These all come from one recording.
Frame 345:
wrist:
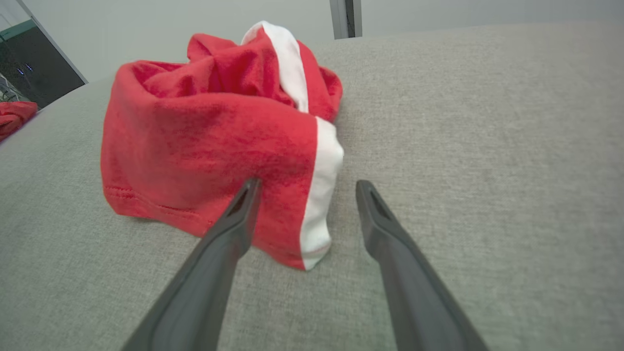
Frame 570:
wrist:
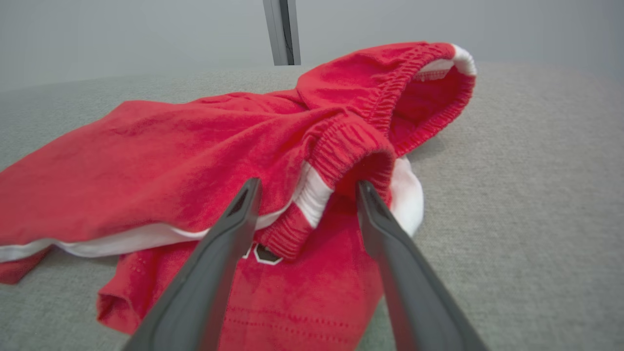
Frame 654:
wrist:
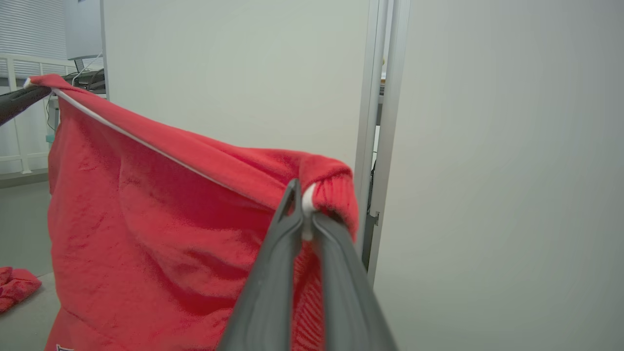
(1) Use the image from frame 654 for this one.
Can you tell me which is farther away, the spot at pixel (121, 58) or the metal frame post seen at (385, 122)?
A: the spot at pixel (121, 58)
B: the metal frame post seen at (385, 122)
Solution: A: the spot at pixel (121, 58)
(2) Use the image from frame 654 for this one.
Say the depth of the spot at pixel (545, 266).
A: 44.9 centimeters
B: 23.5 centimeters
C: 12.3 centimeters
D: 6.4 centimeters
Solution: A: 44.9 centimeters
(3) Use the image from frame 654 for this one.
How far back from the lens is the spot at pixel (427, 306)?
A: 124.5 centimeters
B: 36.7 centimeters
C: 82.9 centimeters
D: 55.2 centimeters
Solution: D: 55.2 centimeters
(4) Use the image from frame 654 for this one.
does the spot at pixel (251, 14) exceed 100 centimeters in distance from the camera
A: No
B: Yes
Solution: A: No
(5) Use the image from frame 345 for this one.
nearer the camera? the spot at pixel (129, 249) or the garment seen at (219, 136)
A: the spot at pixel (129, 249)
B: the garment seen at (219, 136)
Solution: B: the garment seen at (219, 136)
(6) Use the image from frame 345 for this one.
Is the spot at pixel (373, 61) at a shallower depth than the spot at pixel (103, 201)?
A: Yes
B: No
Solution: B: No
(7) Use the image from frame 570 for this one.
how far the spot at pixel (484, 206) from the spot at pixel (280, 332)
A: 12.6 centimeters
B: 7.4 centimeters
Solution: A: 12.6 centimeters
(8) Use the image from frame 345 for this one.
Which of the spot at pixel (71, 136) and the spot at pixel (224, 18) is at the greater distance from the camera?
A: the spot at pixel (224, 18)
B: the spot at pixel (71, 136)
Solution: A: the spot at pixel (224, 18)
